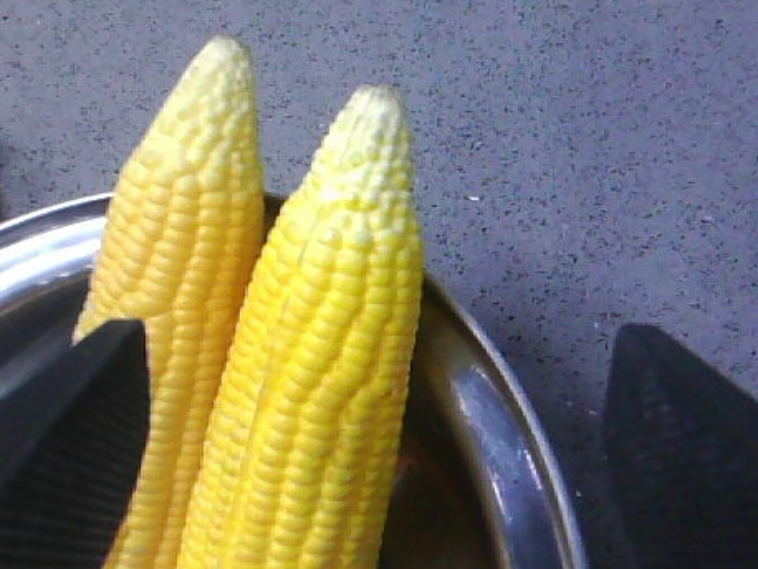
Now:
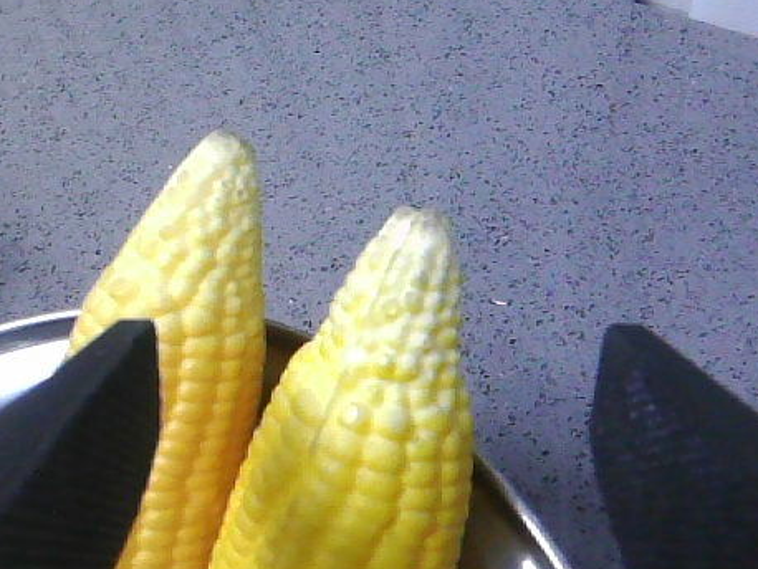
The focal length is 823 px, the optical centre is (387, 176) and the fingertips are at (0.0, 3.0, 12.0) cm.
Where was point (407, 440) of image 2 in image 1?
[369, 252]
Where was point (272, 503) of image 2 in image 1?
[270, 305]
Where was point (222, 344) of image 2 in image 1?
[230, 199]
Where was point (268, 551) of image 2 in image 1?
[269, 338]
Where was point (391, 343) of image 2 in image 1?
[356, 183]
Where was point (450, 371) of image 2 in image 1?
[403, 205]
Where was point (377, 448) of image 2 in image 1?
[347, 258]
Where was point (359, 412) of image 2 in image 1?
[334, 233]
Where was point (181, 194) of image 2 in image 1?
[193, 84]
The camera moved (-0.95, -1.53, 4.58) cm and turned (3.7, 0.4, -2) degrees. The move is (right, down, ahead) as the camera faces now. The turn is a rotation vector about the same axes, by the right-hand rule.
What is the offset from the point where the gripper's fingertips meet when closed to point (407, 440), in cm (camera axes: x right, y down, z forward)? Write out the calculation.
In image 1: (369, 252)
Lens distortion: small
With the camera's turn undone = (369, 252) rotated by (-3.7, -0.4, 2) degrees = (359, 305)
Disparity in y = 305 − 440 = -135 px
Pixels from centre = 305 − 176 = 129 px
Depth = (focal length × move down − pixels from centre × move ahead) / disparity = (823 × (-1.53) − 129 × 4.58) / (-135) = (-1259.19 − 590.82) / (-135) = -1850.01 / (-135) = 13.7 cm
Right of the camera = (x − centre x) × depth / focal length = (407 − 387) × 13.7 / 823 = 0.3 cm
Down from the camera = (y − centre y) × depth / focal length = (440 − 176) × 13.7 / 823 = 4.4 cm
From the fingertips = (right, down, depth) − fingertips = (0.3, 4.4, 13.7) − (0.0, 3.0, 12.0) = (0.3, 1.4, 1.7) cm
Between the fingers? no
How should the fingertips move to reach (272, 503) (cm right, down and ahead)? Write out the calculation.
In image 1: (270, 305)
Lens distortion: small
With the camera's turn undone = (270, 305) rotated by (-3.7, -0.4, 2) degrees = (257, 356)
Disparity in y = 356 − 503 = -147 px
Pixels from centre = 356 − 176 = 180 px
Depth = (focal length × move down − pixels from centre × move ahead) / disparity = (823 × (-1.53) − 180 × 4.58) / (-147) = (-1259.19 − 824.4) / (-147) = -2083.59 / (-147) = 14.2 cm
Right of the camera = (x − centre x) × depth / focal length = (272 − 387) × 14.2 / 823 = -2.0 cm
Down from the camera = (y − centre y) × depth / focal length = (503 − 176) × 14.2 / 823 = 5.6 cm
From the fingertips = (right, down, depth) − fingertips = (-2.0, 5.6, 14.2) − (0.0, 3.0, 12.0) = (-2.0, 2.6, 2.2) cm
Between the fingers? no
